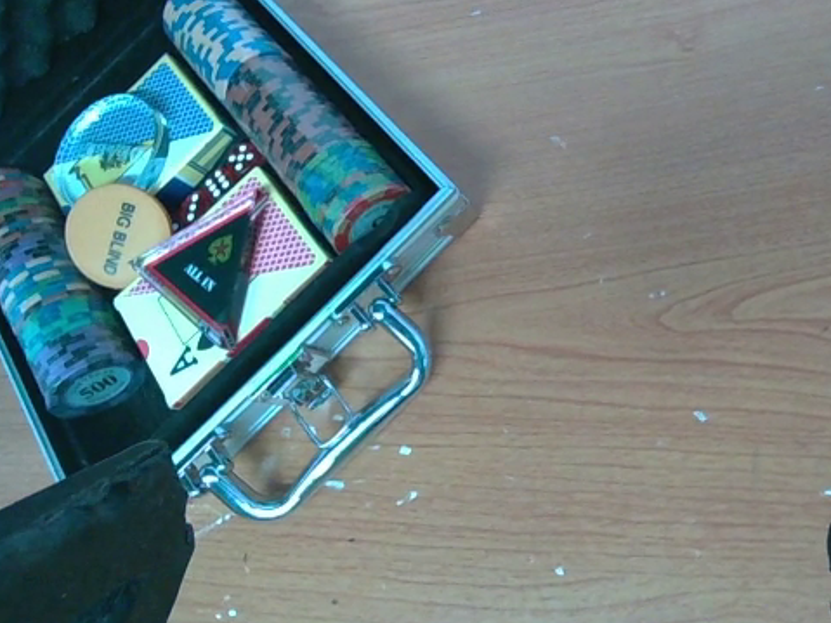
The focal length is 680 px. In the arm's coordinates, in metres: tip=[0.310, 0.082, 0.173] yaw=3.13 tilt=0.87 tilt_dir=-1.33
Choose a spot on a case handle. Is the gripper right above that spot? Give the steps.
Case handle: at (221, 481)
Spot straight below the gripper: (647, 492)
Offset right in the picture ≈ -0.163 m
Offset up in the picture ≈ 0.005 m
Picture right, in the arm's axes = (cos(yaw), sin(yaw)) = (cos(3.13), sin(3.13)) = (-1.000, 0.012)
Picture up, in the arm's axes = (-sin(yaw), cos(yaw)) = (-0.012, -1.000)
Move = offset right · picture right + offset up · picture up = -0.163 · (-1.000, 0.012) + 0.005 · (-0.012, -1.000) = (0.163, -0.007) m
Goal = tip + move = (0.310, 0.082) + (0.163, -0.007) = (0.473, 0.075) m
Distance to move = √(0.163² + (-0.007)²) = 0.163 m
Lined up (within 0.02 m)? 0.163 ≥ 0.02, so no
